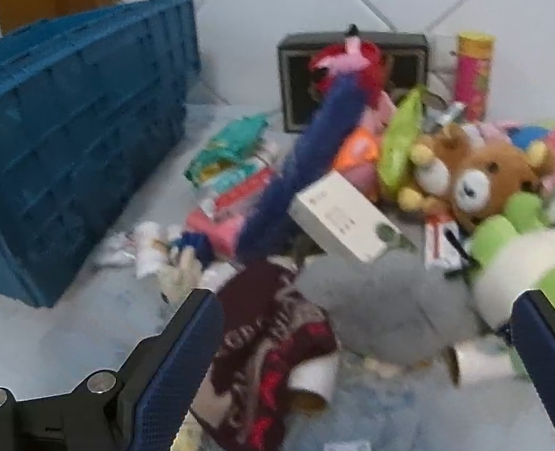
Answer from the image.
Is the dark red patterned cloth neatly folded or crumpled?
It is lying crumpled in a loose heap.
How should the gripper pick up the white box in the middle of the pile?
Grip it gently by its sides
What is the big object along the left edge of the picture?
A blue plastic crate
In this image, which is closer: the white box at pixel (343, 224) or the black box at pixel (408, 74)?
the white box
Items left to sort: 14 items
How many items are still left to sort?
There are 14 items left to sort.
